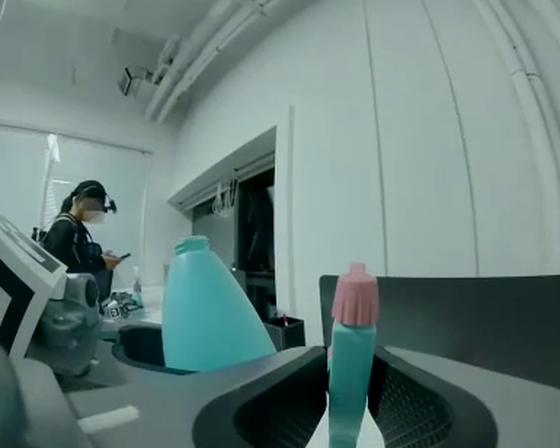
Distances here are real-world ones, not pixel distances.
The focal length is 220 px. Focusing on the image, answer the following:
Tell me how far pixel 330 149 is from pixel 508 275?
2.623 feet

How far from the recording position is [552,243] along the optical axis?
25.9cm

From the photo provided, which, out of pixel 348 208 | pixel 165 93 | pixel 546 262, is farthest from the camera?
pixel 165 93

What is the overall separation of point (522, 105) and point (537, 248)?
40.7 cm

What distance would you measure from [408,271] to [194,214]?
2611 millimetres

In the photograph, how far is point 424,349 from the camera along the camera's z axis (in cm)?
33.6

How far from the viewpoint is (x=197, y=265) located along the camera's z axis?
5.85 inches

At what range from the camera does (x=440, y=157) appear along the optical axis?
0.55 meters

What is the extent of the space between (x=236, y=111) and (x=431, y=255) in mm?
1610

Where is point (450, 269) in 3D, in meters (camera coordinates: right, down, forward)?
(0.491, 0.136, 0.505)

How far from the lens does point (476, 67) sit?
1.472 ft

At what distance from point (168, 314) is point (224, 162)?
1639 mm

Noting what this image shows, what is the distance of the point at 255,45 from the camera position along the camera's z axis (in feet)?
5.27

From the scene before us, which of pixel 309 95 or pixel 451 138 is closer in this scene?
pixel 451 138

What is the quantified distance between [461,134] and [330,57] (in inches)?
31.23

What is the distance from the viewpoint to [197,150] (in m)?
2.10

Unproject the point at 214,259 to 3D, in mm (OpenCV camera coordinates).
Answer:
(-46, 24, 157)

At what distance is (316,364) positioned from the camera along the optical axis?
9.0 centimetres

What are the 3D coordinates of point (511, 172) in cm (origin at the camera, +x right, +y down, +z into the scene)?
(62.0, -16.0, 38.1)

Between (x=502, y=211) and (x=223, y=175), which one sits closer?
(x=502, y=211)

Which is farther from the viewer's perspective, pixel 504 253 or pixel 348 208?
pixel 348 208

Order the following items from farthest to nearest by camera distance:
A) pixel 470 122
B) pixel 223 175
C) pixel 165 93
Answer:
pixel 165 93, pixel 223 175, pixel 470 122

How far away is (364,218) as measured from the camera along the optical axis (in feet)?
2.44
